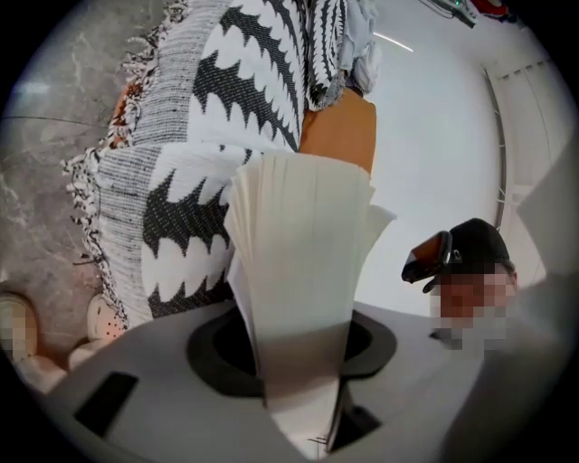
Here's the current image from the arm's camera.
distance camera to the surface at [402, 292]: 784 millimeters
distance camera to the surface at [378, 283]: 778 millimeters
distance camera to the surface at [317, 145]: 386 millimeters
distance camera to the surface at [388, 137]: 600 millimeters
distance camera to the surface at [381, 134]: 602 millimeters
distance camera to the surface at [388, 150]: 618 millimeters
